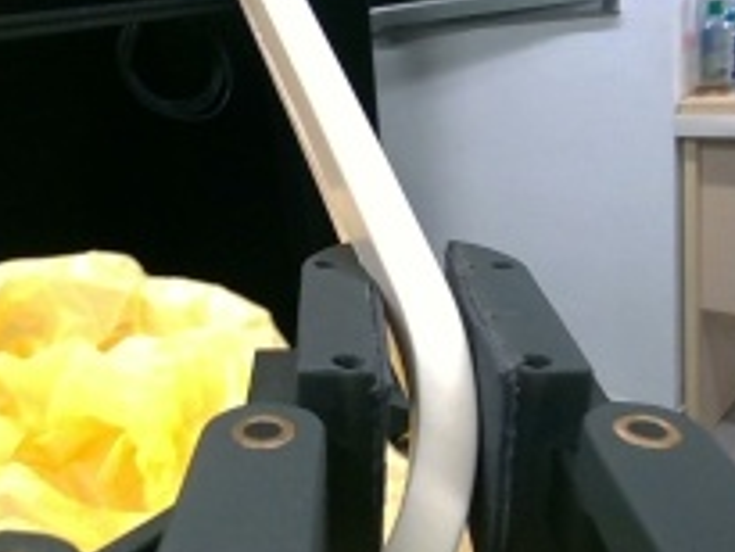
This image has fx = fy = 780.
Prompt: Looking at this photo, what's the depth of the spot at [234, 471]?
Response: Depth: 2.6in.

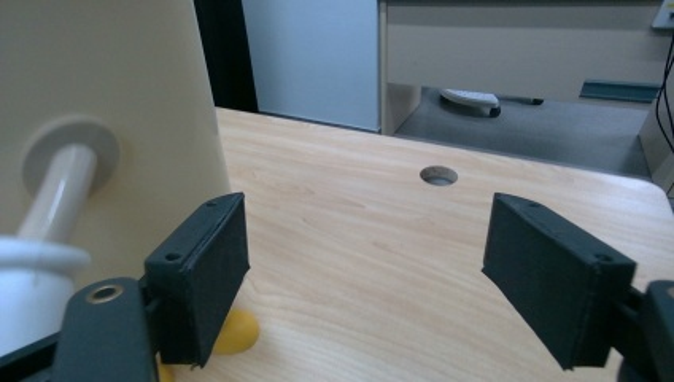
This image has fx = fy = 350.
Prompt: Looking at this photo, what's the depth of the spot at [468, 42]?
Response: Depth: 53.4in.

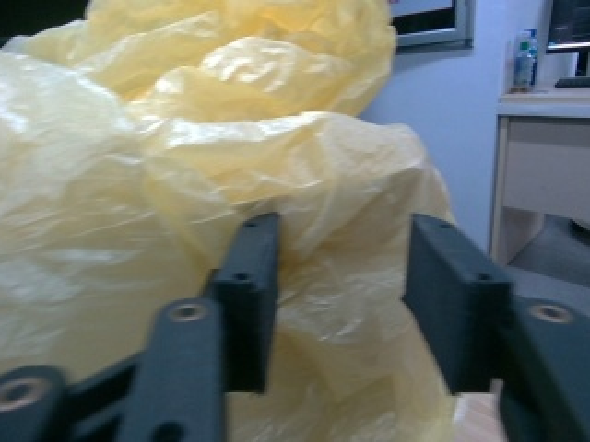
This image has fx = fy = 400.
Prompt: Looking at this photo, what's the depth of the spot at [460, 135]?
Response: Depth: 60.0in.

